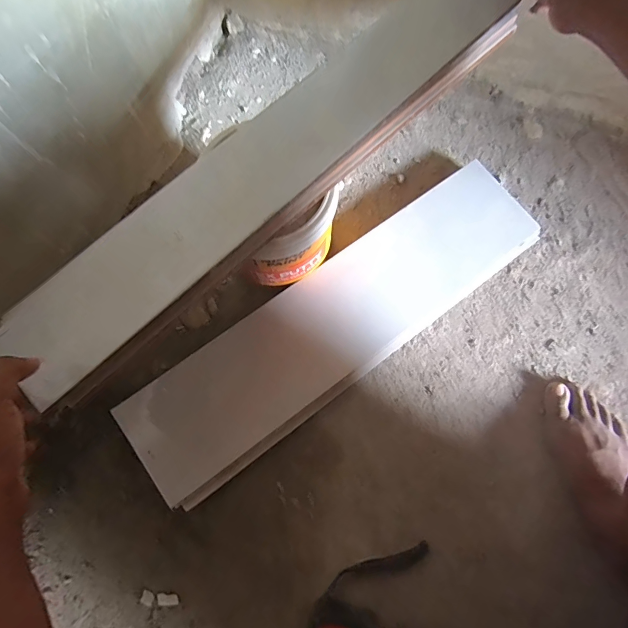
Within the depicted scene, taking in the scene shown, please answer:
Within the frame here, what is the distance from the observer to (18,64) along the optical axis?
0.33 metres

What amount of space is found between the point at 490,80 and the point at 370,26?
197mm

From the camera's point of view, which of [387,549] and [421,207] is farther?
[421,207]

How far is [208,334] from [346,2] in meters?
0.51

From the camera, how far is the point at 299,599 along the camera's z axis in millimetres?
456

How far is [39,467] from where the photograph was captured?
493mm

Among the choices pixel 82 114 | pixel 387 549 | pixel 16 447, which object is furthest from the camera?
pixel 387 549

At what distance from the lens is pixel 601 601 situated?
0.44 metres

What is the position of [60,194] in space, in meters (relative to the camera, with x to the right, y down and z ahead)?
(-0.284, -0.134, 0.422)

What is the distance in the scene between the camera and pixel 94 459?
0.50m

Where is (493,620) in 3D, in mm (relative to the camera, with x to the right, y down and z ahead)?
(210, 359, 441)

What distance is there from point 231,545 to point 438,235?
0.50 metres

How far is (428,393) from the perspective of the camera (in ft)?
1.68

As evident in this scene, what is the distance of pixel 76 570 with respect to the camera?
0.48m

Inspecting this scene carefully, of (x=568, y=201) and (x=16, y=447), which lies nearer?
(x=16, y=447)

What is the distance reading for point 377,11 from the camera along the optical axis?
53.0 centimetres

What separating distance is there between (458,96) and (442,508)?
61.6cm

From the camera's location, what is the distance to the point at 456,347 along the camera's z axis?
20.66 inches

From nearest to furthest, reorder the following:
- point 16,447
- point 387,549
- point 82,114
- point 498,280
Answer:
1. point 16,447
2. point 82,114
3. point 387,549
4. point 498,280

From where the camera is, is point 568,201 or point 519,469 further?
point 568,201

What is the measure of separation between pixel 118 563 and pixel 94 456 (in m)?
0.14

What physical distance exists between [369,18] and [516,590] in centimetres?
77.9

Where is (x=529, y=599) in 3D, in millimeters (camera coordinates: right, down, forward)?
(257, 341, 450)
